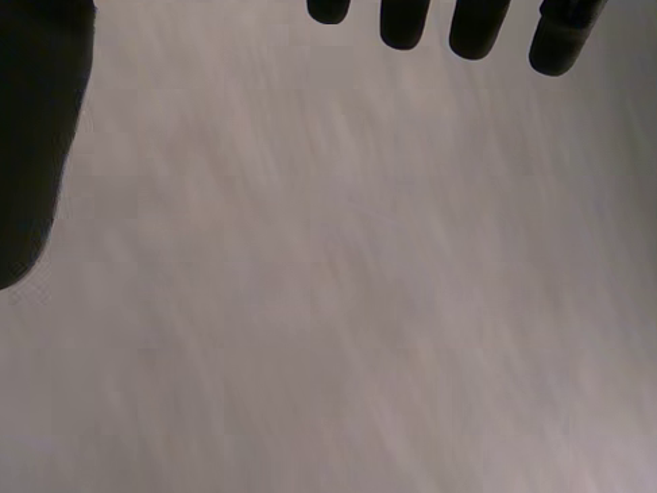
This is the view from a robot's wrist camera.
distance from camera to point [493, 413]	103.4 cm
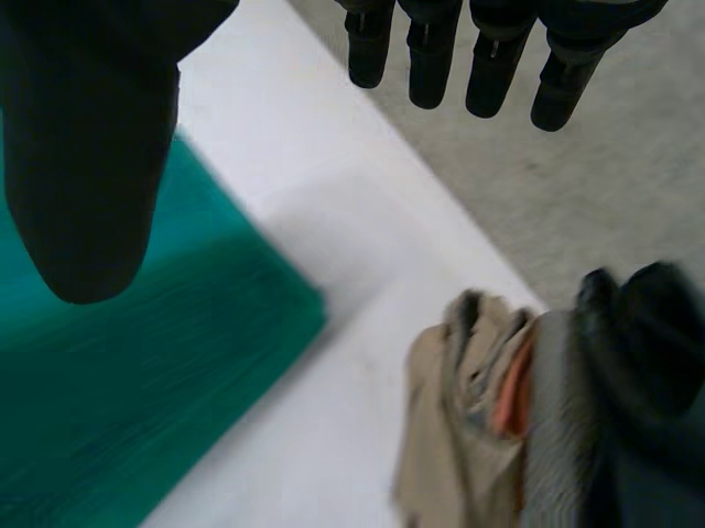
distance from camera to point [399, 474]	24.5 cm
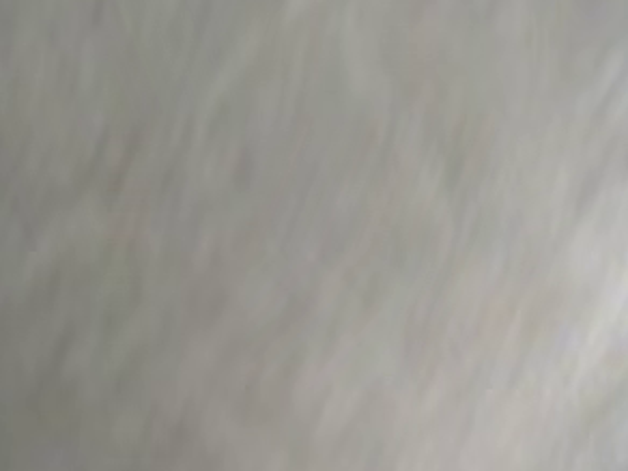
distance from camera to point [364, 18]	88.9 cm
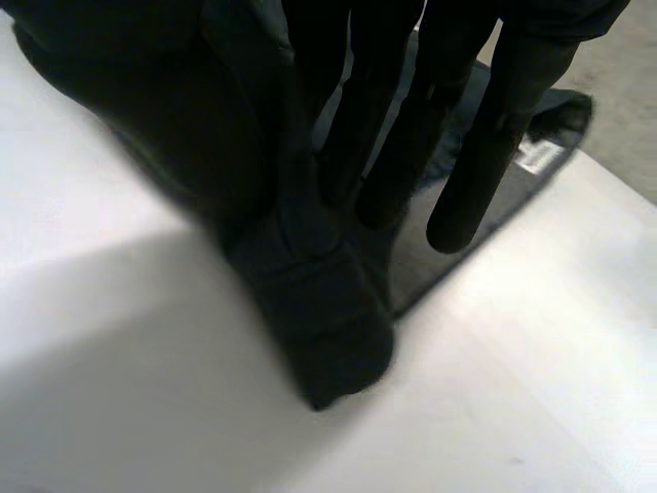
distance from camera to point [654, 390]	19.7 cm
